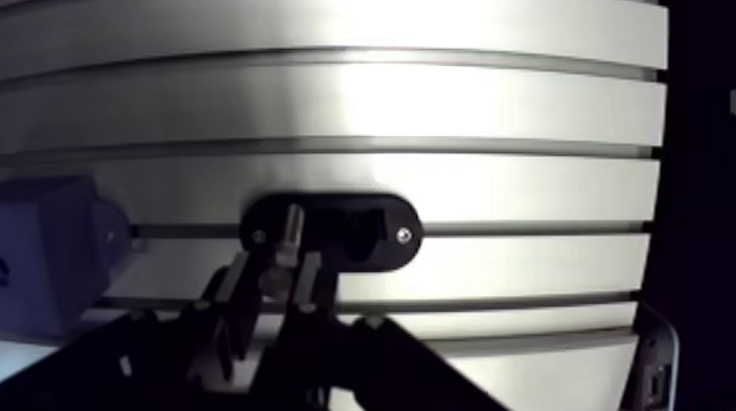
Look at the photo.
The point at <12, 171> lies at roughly 27.8 centimetres from the camera.
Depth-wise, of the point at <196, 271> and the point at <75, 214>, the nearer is the point at <75, 214>.
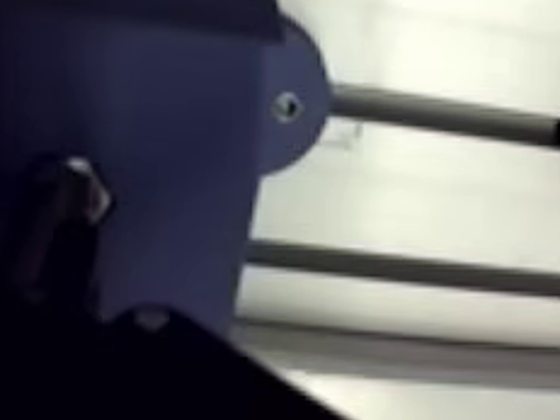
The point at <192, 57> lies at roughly 16.5 centimetres from the camera.
